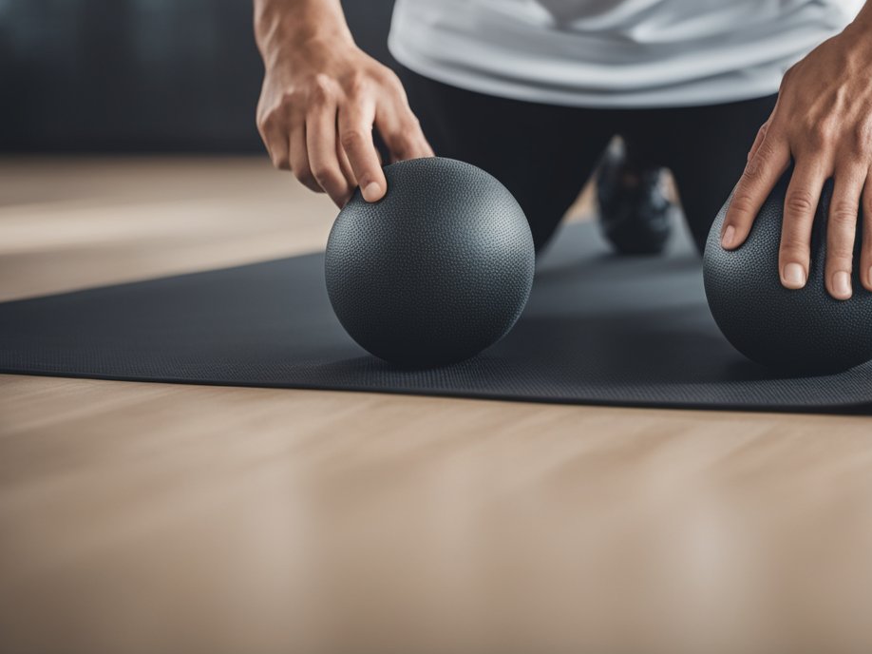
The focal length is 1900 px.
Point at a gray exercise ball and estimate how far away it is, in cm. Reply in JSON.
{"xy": [805, 308], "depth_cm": 119.4}
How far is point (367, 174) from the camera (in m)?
1.25
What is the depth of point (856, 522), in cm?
98.7
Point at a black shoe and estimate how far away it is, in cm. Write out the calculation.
Position in the image: (632, 203)
Endpoints: (611, 143), (649, 254)
Apparent size = √((649 - 611)² + (254 - 143)²) = 117 px
True size ≈ 12.4 cm
Distance = focal length · true size / apparent size = 1900 · 12.4 / 117 = 201.4 cm
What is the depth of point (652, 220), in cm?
199.9
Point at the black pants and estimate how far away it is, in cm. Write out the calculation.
Position in the image: (578, 144)
Endpoints: (423, 126), (745, 162)
Apparent size = √((745 - 423)² + (162 - 126)²) = 324 px
True size ≈ 28.3 cm
Distance = focal length · true size / apparent size = 1900 · 28.3 / 324 = 166.0 cm
